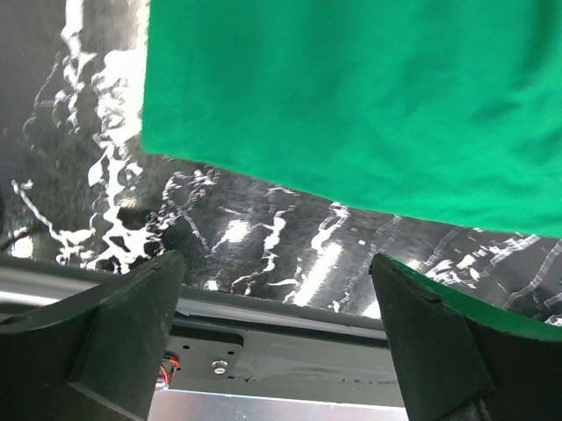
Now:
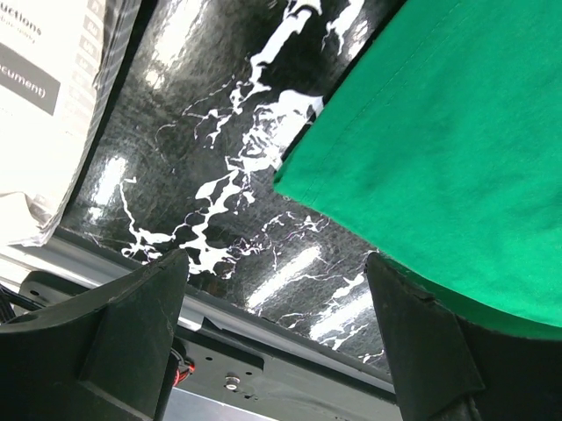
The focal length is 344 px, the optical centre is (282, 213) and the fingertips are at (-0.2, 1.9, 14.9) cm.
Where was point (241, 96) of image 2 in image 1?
[75, 71]
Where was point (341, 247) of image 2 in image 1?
[243, 194]
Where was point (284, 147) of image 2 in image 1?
[141, 108]
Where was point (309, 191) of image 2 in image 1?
[173, 142]
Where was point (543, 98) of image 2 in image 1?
out of view
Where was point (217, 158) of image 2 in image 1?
[87, 139]
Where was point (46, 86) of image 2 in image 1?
out of view
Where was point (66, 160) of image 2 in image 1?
out of view
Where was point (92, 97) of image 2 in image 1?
out of view
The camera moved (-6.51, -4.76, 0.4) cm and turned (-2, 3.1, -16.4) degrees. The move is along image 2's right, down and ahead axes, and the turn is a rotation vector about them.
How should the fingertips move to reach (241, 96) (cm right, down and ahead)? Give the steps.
In image 1: (75, 71)
Lens distortion: small
With the camera's turn undone = (75, 71) rotated by (2, -3.1, 16.4) degrees = (98, -6)
Parallax in x = 98 − 241 = -143 px
Pixels from centre = 98 − 282 = -184 px
Depth = (focal length × move right − pixels from centre × move ahead) ÷ parallax = (344 × (-6.51) − (-184) × 0.4) ÷ (-143) = (-2239.44 − (-73.6)) ÷ (-143) = -2165.84 ÷ (-143) = 15.1 cm
Right of the camera = (x − centre x) × depth ÷ focal length = (241 − 282) × 15.1 ÷ 344 = -1.8 cm
Down from the camera = (y − centre y) × depth ÷ focal length = (96 − 213) × 15.1 ÷ 344 = -5.1 cm
Offset = (right, down, depth) − fingertips = (-1.8, -5.1, 15.1) − (-0.2, 1.9, 14.9) = (-1.6, -7.0, 0.2) cm
Is that point where the fingertips would close? no
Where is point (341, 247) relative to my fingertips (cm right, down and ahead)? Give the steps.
In image 1: (243, 194)
Lens distortion: small
With the camera's turn undone = (243, 194) rotated by (2, -3.1, 16.4) degrees = (233, 169)
Parallax in x = 233 − 341 = -108 px
Pixels from centre = 233 − 282 = -49 px
Depth = (focal length × move right − pixels from centre × move ahead) ÷ parallax = (344 × (-6.51) − (-49) × 0.4) ÷ (-108) = (-2239.44 − (-19.6)) ÷ (-108) = -2219.84 ÷ (-108) = 20.6 cm
Right of the camera = (x − centre x) × depth ÷ focal length = (341 − 282) × 20.6 ÷ 344 = 3.5 cm
Down from the camera = (y − centre y) × depth ÷ focal length = (247 − 213) × 20.6 ÷ 344 = 2.0 cm
Offset = (right, down, depth) − fingertips = (3.5, 2.0, 20.6) − (-0.2, 1.9, 14.9) = (3.7, 0.1, 5.7) cm
Is that point where the fingertips would close? no
